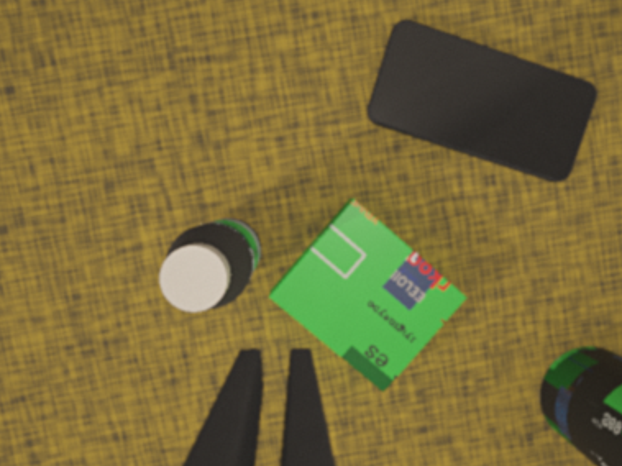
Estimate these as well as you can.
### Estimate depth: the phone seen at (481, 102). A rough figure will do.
349 millimetres

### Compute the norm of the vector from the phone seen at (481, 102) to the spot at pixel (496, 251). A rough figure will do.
109 millimetres

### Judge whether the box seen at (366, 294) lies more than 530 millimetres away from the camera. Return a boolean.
false

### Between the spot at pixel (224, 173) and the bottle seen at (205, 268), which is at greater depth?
the spot at pixel (224, 173)

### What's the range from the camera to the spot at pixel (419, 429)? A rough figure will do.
371 millimetres

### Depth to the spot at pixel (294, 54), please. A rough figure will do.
349 millimetres

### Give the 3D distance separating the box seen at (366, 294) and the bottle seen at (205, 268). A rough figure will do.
144 millimetres

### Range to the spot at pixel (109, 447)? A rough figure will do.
362 millimetres

